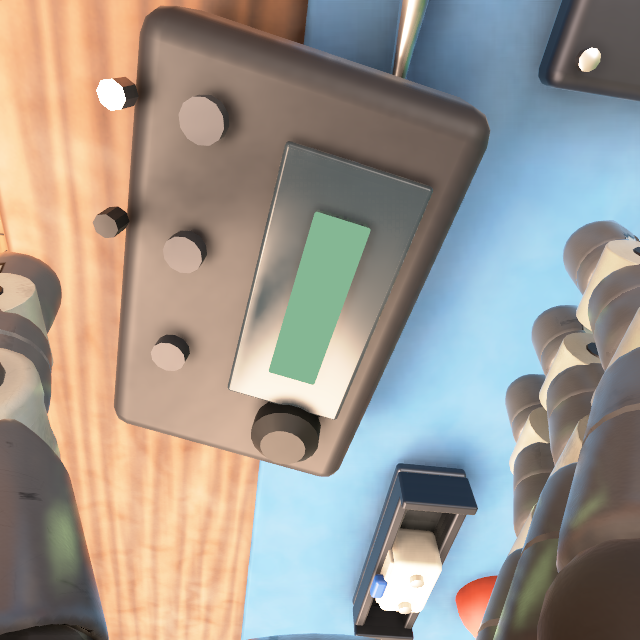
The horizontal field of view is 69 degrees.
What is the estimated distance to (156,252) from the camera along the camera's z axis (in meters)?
0.196

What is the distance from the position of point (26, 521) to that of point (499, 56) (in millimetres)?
226

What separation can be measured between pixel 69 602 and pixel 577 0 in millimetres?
224

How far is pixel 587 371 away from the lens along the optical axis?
0.413 feet

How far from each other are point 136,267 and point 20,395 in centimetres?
11.7

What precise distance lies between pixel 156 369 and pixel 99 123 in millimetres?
119

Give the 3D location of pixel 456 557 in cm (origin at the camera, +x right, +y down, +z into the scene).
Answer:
(11.4, 19.8, 38.9)

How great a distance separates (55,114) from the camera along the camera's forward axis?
0.216m

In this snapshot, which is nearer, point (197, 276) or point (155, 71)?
point (155, 71)

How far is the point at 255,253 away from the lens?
0.629 feet

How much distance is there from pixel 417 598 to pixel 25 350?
13.36 inches

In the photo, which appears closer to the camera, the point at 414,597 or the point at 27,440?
the point at 27,440

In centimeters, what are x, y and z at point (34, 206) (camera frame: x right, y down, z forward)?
(-14.6, -5.8, 23.9)

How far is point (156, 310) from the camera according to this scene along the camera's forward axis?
211mm

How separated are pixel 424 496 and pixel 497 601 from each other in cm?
20.7

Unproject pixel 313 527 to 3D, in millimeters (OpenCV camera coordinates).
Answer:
(-5, 163, 367)

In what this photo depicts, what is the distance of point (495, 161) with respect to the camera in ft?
0.725

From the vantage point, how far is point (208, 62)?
6.20 inches

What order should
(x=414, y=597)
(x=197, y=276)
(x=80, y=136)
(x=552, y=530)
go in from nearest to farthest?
(x=552, y=530), (x=197, y=276), (x=80, y=136), (x=414, y=597)

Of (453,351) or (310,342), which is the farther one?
(453,351)

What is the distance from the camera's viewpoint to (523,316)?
26.6cm

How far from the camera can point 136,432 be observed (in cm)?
32.3

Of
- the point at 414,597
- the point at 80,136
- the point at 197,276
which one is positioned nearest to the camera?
the point at 197,276
